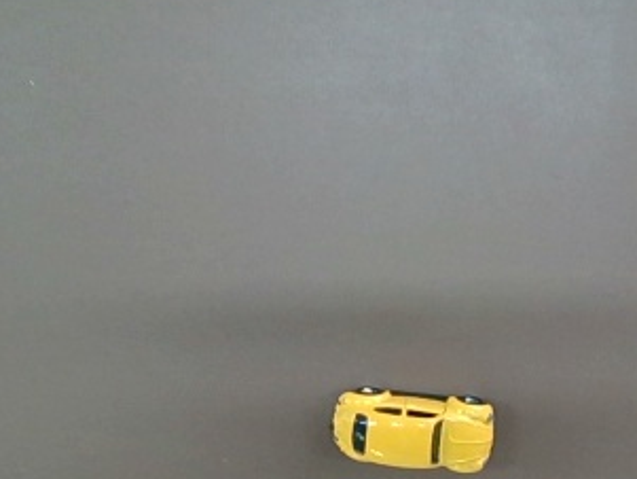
Q: What size is the car along its longest edge?
A: approx. 10.7 cm
Q: What's the car's width?
A: approx. 4.7 cm
